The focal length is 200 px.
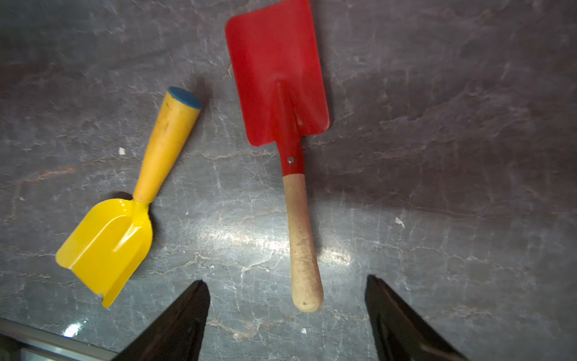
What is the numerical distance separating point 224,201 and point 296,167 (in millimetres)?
76

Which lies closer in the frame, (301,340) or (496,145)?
(496,145)

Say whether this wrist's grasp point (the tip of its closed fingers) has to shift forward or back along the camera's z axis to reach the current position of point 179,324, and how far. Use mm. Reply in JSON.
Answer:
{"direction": "back", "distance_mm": 23}

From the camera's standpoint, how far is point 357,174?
0.164m

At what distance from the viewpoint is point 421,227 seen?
0.525ft

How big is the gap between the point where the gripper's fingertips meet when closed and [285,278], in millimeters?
96

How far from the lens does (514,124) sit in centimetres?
14.3

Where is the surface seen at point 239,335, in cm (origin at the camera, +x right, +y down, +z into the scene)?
(-4.5, 14.5, 19.8)

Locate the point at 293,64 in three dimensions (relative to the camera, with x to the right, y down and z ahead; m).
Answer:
(0.007, -0.080, 0.155)

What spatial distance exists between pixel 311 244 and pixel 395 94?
0.400 ft

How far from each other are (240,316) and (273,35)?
231 millimetres

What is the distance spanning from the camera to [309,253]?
142 mm

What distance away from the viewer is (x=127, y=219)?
20.0 centimetres

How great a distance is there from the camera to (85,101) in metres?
0.198

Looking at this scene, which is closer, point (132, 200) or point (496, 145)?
point (496, 145)

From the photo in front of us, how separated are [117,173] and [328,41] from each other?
226 millimetres

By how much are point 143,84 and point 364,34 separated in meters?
0.195

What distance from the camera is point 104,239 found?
0.200 m

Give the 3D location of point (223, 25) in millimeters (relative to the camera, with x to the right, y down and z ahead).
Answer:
(-51, -118, 169)

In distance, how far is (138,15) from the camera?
7.06 inches

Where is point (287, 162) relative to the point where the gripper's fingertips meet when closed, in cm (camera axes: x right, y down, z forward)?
(0.2, -6.1, 6.0)

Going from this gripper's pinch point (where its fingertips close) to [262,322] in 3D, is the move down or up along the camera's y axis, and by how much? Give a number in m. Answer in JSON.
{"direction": "down", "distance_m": 0.079}

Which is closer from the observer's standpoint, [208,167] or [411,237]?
[411,237]

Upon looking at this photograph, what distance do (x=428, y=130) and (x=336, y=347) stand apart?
0.189 m

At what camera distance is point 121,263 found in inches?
7.84
